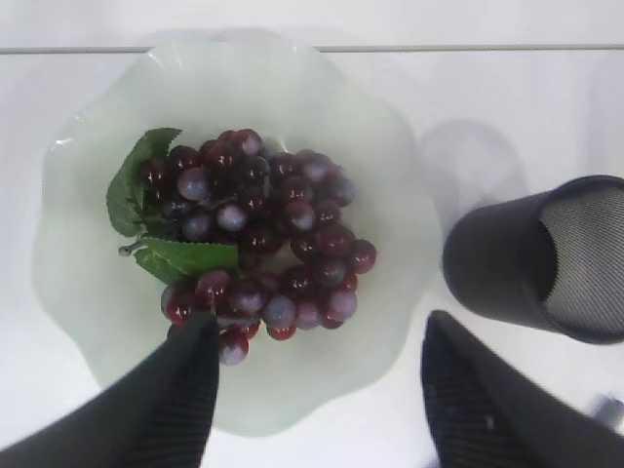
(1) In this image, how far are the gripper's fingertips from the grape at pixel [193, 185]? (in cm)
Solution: Distance from the claw tips to the grape at pixel [193, 185] is estimated at 15.9 cm.
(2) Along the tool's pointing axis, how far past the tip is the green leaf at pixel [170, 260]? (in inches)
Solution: To be level with the green leaf at pixel [170, 260], the gripper must still advance 4.9 in.
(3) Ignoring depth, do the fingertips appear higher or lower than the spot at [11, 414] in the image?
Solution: In the image, the fingertips appear higher than the spot at [11, 414].
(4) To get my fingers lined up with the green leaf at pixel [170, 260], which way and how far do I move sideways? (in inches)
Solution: The lateral move that lines the hand up with the green leaf at pixel [170, 260] is 3.0 in to the left.
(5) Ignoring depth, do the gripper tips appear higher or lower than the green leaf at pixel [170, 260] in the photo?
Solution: In the photo, the gripper tips appear lower than the green leaf at pixel [170, 260].
